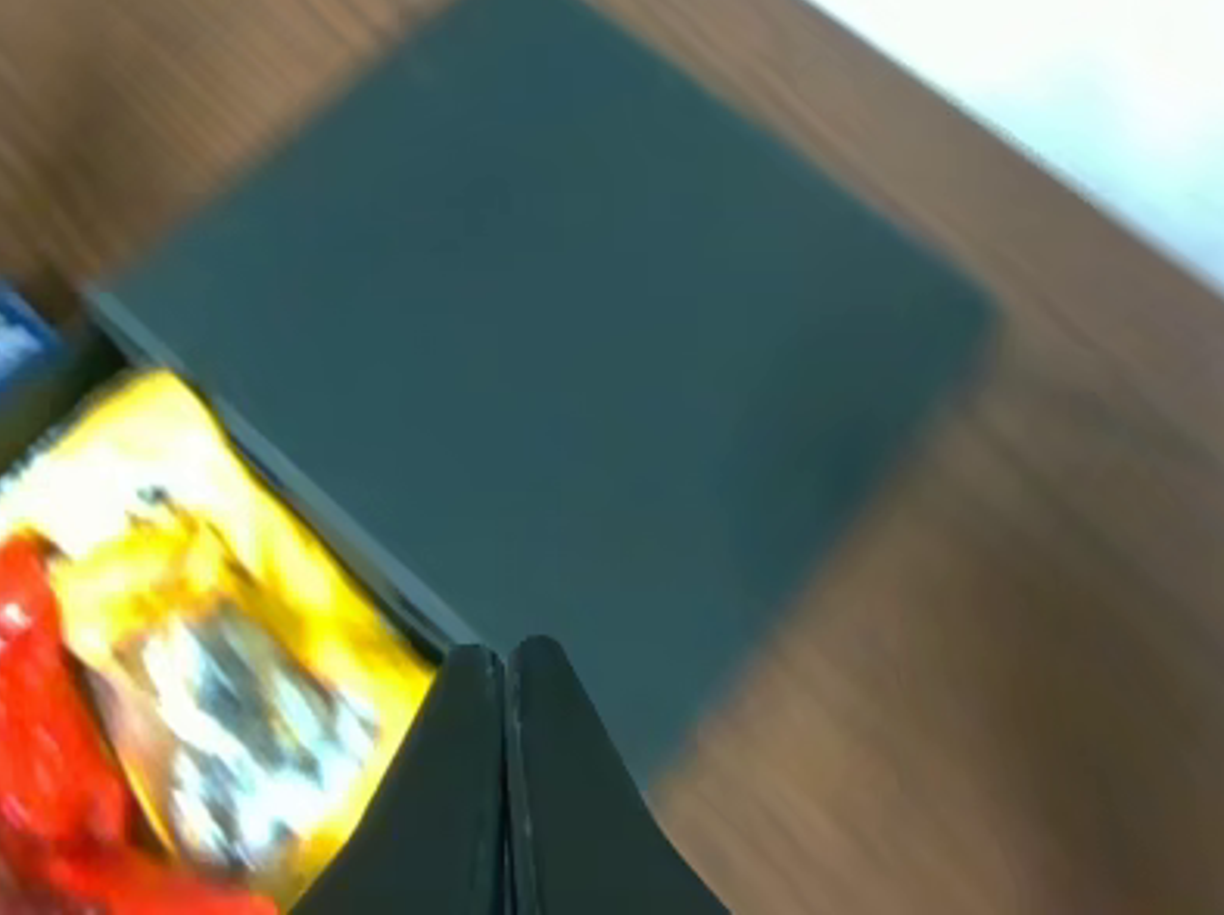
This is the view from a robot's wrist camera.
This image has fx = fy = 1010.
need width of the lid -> 0.193 m
